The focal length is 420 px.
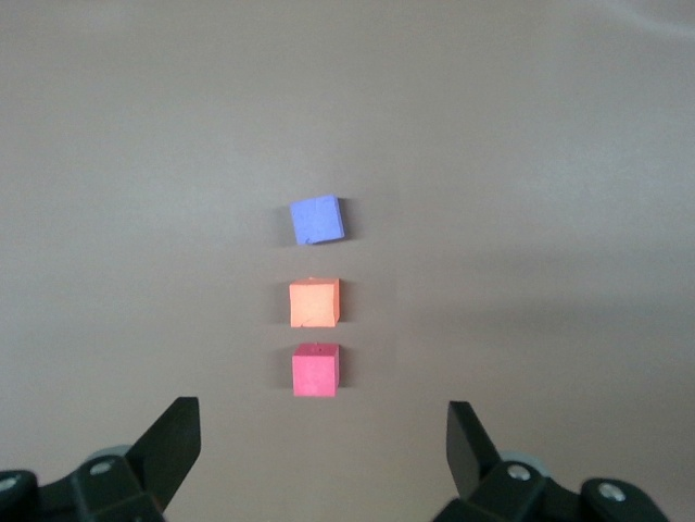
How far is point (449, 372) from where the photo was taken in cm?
64.0

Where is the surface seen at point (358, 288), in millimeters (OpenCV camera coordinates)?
(12, 35, 637)

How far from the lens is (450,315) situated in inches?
24.84

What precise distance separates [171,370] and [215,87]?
44.3cm

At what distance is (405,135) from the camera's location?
60.9cm

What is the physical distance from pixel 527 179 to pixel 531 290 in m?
0.162

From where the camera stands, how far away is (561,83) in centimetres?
58.7

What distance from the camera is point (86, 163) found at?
2.118 feet

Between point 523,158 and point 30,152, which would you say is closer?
point 523,158

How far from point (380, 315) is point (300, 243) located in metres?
0.168

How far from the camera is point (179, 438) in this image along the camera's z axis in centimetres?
13.3

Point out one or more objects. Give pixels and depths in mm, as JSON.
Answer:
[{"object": "orange block", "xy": [314, 302], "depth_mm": 584}, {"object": "purple cube", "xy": [318, 220], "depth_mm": 573}, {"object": "pinkish-red cube", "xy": [315, 371], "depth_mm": 596}]

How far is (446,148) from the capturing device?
23.90 inches

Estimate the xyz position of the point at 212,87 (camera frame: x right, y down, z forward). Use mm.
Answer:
(-206, -264, 621)

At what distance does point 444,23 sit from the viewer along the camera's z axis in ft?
1.936

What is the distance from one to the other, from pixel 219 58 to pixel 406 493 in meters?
0.725
